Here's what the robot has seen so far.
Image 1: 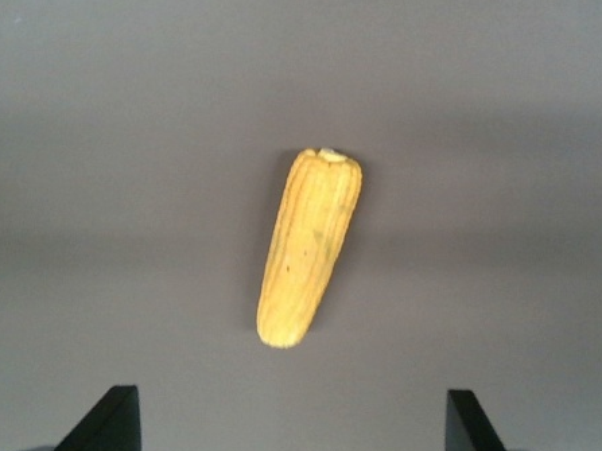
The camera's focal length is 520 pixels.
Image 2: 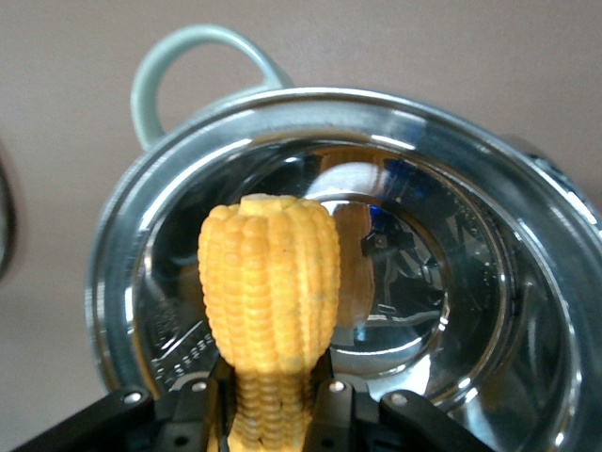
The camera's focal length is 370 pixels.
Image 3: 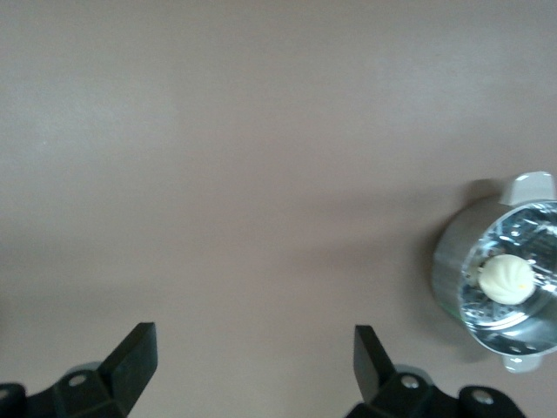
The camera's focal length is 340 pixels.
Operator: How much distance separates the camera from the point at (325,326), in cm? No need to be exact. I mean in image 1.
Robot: 44 centimeters.
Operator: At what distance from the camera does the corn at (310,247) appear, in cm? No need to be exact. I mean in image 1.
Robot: 36 centimeters.
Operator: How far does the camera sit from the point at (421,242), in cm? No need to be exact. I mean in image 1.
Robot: Roughly 40 centimeters.
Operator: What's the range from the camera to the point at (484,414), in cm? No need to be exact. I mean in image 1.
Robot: 13 centimeters.
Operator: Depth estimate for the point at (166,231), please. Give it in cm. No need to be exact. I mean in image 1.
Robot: Close to 41 centimeters.
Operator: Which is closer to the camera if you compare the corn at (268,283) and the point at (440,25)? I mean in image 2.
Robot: Pretty sure it's the corn at (268,283).
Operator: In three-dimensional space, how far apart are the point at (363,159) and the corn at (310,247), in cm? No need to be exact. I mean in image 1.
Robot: It's about 8 centimeters.
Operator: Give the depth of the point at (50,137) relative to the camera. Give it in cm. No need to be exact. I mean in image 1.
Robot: 39 centimeters.
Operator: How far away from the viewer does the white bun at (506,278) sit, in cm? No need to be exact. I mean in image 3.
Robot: Around 51 centimeters.
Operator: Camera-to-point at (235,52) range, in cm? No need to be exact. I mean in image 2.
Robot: The depth is 26 centimeters.
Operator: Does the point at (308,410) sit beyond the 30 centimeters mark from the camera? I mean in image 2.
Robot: no
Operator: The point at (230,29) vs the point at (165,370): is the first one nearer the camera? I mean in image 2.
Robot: no
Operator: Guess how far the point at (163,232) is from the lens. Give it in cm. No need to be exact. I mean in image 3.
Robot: 49 centimeters or so.
